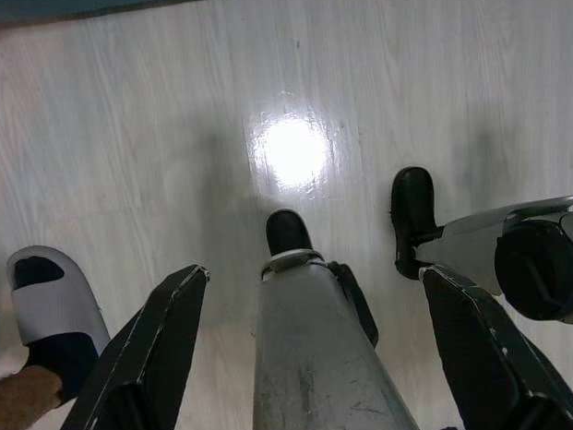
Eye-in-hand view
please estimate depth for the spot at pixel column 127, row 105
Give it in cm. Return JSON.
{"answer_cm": 58.1}
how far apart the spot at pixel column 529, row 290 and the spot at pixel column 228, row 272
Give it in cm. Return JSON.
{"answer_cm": 44.0}
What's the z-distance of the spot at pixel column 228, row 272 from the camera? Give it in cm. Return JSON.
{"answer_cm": 63.8}
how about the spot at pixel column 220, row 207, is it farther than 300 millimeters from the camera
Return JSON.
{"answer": true}
